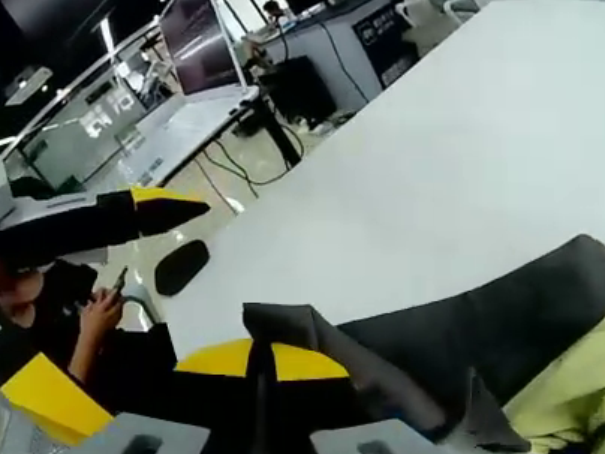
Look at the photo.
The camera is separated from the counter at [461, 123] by 0.38 m.
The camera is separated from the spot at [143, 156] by 0.59 m.
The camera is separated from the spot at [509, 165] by 0.29 m.
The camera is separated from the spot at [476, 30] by 0.57 m.
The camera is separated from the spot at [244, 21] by 4.93 m.
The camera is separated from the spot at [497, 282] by 0.22 m.
